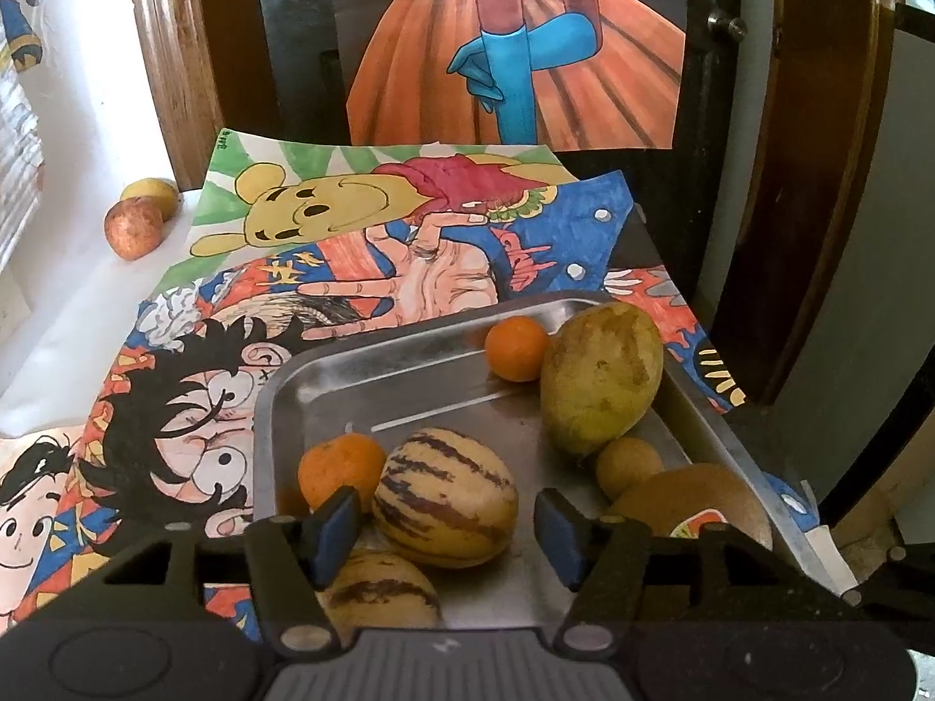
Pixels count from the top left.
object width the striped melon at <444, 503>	0.05 m
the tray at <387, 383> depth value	0.24 m
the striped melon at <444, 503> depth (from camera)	0.14 m
